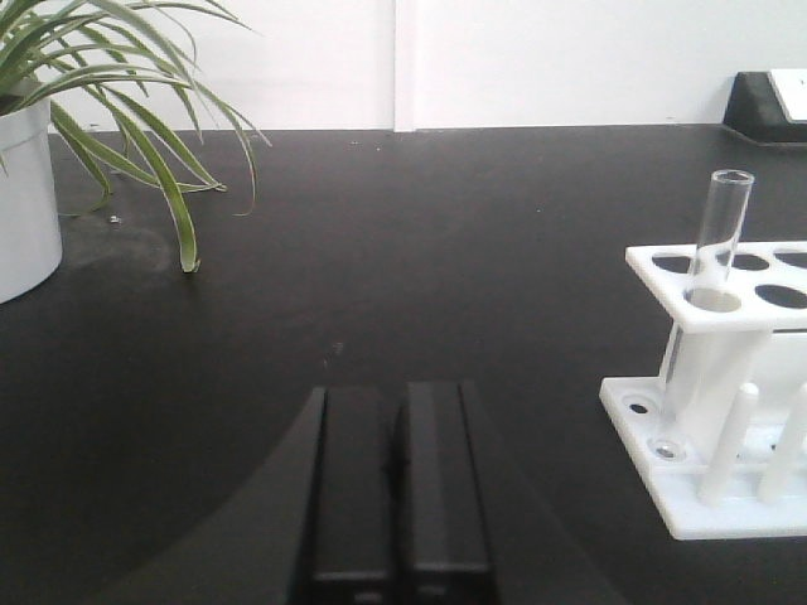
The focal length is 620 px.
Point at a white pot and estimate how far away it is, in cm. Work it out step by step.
Position in the image: (23, 203)
Edge pixels: (31, 105), (31, 289)
Size in the image = 289 − 105 = 184 px
True size ≈ 13.4 cm
Distance = focal length × true size ÷ size in the image = 620 × 13.4 ÷ 184 = 45.2 cm
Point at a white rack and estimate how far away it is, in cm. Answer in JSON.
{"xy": [769, 319], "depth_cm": 27.1}
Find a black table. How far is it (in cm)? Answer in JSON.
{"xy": [416, 252], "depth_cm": 52.4}
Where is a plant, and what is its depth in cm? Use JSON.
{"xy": [127, 76], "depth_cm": 43.9}
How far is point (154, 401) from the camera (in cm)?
36.2
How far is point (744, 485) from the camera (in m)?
0.30
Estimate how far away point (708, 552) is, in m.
0.28
